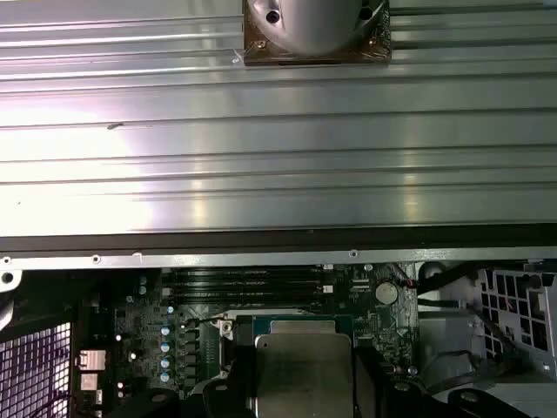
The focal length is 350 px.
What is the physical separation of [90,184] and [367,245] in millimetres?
323

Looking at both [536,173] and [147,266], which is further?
[536,173]

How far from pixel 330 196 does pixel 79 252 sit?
245 millimetres

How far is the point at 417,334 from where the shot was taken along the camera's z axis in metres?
0.317

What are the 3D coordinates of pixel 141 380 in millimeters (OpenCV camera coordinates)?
(-127, 155, 319)

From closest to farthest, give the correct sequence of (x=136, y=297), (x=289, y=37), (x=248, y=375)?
1. (x=248, y=375)
2. (x=136, y=297)
3. (x=289, y=37)

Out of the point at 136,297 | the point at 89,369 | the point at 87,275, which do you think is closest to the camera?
the point at 87,275

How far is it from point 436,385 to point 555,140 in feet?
0.926

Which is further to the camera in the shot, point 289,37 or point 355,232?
point 289,37

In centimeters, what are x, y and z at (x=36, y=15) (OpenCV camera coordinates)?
(-28.2, -23.3, 40.0)

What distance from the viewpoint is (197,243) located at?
0.183 m

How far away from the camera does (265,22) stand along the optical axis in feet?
1.154

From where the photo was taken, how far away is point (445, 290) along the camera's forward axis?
0.338m

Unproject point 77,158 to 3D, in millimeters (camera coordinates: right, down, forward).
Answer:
(-222, -61, 380)

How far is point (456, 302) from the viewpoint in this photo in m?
0.334

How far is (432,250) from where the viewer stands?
179mm

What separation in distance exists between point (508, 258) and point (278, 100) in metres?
0.272

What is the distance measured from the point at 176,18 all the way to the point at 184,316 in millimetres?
328

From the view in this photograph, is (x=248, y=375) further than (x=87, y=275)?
No

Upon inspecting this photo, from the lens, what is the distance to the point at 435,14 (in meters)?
0.376

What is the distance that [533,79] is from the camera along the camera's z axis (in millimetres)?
361

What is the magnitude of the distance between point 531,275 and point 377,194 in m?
0.152

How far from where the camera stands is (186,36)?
0.387 metres
